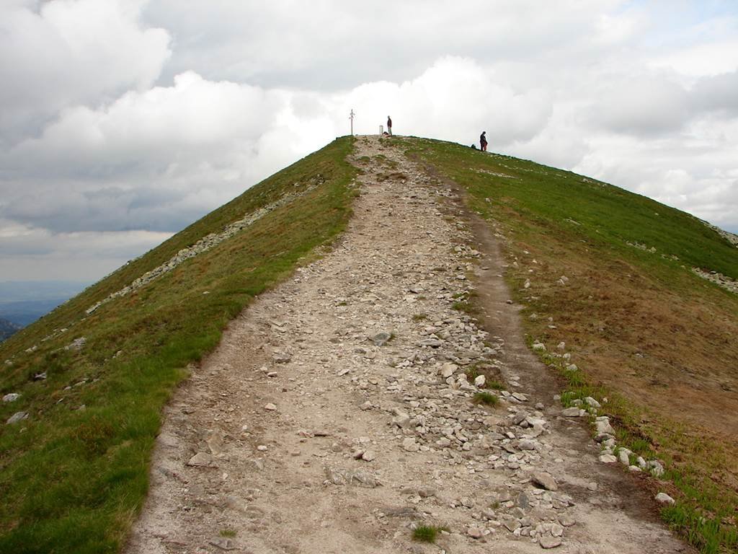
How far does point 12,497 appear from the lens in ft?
32.3

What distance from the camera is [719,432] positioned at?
12227mm

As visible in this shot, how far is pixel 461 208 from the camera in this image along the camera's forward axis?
124 ft

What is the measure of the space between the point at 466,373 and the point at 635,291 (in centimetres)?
1590

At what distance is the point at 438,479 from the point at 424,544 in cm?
200

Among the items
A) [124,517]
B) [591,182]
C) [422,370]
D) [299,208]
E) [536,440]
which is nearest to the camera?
[124,517]

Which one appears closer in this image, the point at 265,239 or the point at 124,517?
the point at 124,517

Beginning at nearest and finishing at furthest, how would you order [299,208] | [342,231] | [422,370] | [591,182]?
1. [422,370]
2. [342,231]
3. [299,208]
4. [591,182]

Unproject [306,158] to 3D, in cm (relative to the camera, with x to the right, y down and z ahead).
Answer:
(-834, -1586, 6550)

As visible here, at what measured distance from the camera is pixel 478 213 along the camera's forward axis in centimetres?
3681

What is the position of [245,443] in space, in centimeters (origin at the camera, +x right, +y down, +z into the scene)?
(-288, 388, 1140)

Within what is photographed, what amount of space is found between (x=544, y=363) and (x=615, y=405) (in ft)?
9.61

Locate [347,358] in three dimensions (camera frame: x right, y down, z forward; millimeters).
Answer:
(-737, 2720, 16422)

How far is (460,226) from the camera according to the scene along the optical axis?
33.1 m

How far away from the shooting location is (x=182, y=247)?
4881 cm

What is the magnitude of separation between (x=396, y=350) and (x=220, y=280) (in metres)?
12.9

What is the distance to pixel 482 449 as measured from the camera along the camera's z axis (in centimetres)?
1127

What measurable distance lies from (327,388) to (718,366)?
14.4 meters

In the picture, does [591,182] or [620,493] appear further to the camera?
[591,182]

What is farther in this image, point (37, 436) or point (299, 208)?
point (299, 208)

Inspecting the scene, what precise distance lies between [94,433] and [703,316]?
27117 mm

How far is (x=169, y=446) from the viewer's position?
10.7 m

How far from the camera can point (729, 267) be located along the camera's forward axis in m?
44.9
